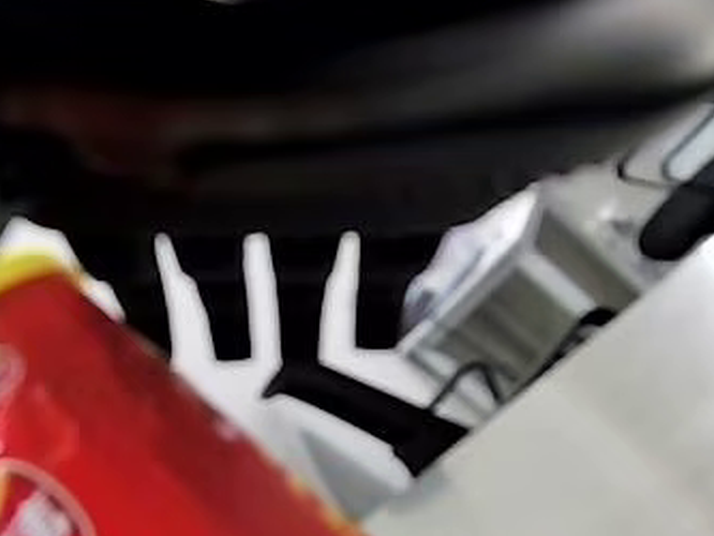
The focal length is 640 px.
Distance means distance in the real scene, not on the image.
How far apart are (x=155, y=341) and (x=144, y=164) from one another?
0.10m

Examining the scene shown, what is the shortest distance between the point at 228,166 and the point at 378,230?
26 mm

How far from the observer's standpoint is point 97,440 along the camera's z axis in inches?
4.67

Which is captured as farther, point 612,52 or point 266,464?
point 266,464

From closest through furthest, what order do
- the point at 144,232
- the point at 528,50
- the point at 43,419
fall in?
the point at 528,50 < the point at 144,232 < the point at 43,419

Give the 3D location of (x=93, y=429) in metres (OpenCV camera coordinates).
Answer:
(-0.052, 0.031, 0.119)

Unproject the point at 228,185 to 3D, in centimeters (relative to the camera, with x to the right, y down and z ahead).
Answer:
(-1.3, -0.8, 6.8)

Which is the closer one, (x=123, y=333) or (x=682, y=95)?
(x=682, y=95)

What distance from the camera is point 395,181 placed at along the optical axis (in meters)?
0.07

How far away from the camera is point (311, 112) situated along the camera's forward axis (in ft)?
0.18

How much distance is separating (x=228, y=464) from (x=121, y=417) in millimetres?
24

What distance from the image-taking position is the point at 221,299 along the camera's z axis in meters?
0.13

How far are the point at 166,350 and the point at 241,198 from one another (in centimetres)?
9.3

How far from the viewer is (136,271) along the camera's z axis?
12.9 cm

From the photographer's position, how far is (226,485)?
12.1cm

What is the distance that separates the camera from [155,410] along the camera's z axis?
4.94 inches

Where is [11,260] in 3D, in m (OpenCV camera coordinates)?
(-0.074, -0.002, 0.134)

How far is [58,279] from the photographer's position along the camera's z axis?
0.447ft

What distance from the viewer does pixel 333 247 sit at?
0.461 ft

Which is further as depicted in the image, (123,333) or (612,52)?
(123,333)

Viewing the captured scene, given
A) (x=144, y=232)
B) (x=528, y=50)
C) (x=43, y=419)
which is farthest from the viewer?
(x=43, y=419)
